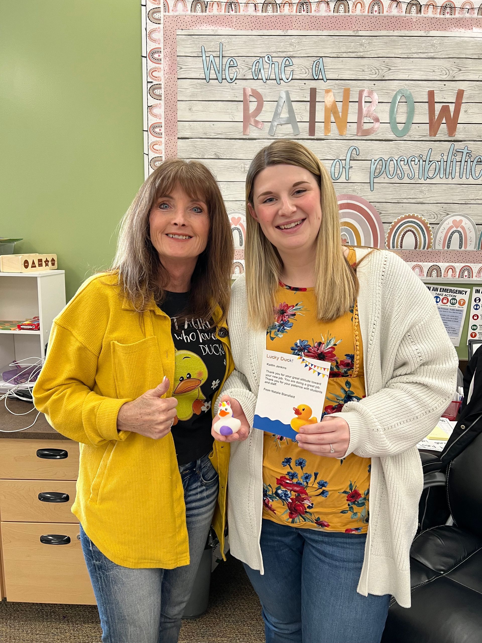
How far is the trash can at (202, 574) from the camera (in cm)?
187.3
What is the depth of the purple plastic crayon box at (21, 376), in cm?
212.1
